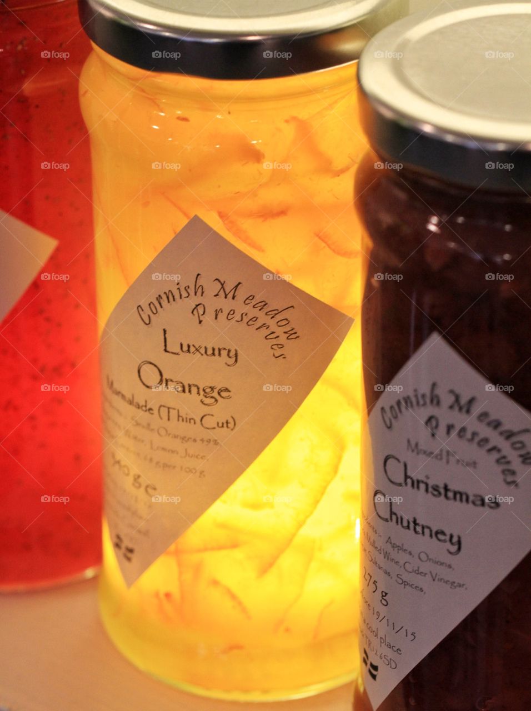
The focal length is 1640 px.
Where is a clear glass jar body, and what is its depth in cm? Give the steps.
Pixel: (299, 228)
Edges: (225, 83), (264, 695)
Size in the image = √((264 - 225)² + (695 - 83)²) = 613 px
Physical size ≈ 13.2 cm
Depth = focal length · physical size / size in the image = 1640 · 13.2 / 613 = 35.3 cm
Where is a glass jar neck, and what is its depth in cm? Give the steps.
Pixel: (235, 88)
Edges: (107, 68), (355, 88)
Size in the image = √((355 - 107)² + (88 - 68)²) = 249 px
Physical size ≈ 4.9 cm
Depth = focal length · physical size / size in the image = 1640 · 4.9 / 249 = 32.3 cm
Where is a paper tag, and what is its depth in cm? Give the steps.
Pixel: (200, 385)
Edges: (124, 578), (254, 262)
Size in the image = √((254 - 124)² + (578 - 262)²) = 342 px
Physical size ≈ 7.2 cm
Depth = focal length · physical size / size in the image = 1640 · 7.2 / 342 = 34.5 cm
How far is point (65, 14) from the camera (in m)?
0.362
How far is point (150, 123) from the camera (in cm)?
32.9
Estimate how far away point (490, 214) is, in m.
0.282
